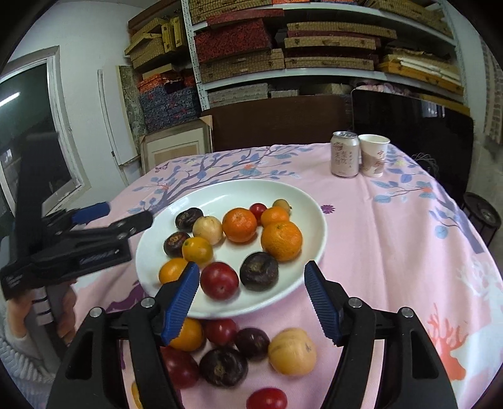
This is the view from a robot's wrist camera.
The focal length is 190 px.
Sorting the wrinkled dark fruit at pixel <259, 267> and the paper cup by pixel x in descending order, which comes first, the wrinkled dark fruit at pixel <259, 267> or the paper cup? the paper cup
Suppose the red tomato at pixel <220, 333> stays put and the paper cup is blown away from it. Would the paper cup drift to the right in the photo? yes
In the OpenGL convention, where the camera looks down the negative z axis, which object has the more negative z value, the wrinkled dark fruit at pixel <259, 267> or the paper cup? the paper cup
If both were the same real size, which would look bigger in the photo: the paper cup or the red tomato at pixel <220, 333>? the red tomato
